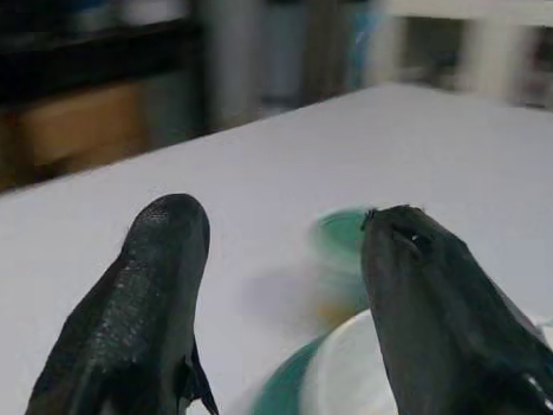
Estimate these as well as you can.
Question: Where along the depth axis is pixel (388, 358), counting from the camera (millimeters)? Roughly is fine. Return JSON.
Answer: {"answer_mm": 94}

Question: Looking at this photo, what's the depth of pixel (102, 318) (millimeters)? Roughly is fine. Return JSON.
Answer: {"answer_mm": 61}

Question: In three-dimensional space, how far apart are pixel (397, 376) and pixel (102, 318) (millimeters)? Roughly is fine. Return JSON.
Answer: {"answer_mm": 53}

